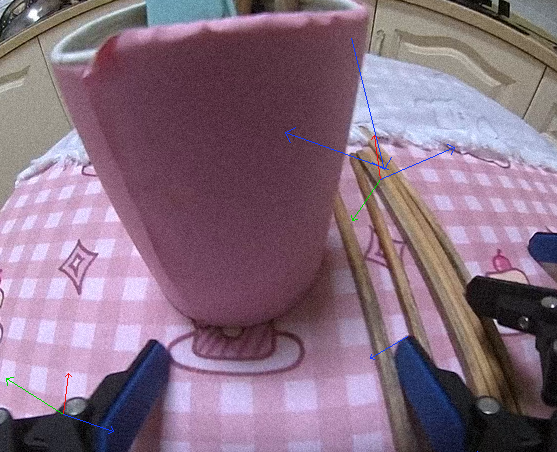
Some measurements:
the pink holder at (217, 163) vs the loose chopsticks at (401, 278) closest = pink holder
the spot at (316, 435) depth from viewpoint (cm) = 9.4
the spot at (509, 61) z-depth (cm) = 46.1
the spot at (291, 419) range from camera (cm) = 9.8
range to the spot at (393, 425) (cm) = 9.4
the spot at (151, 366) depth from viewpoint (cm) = 9.5
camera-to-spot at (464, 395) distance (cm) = 6.9
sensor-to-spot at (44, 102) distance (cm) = 71.1
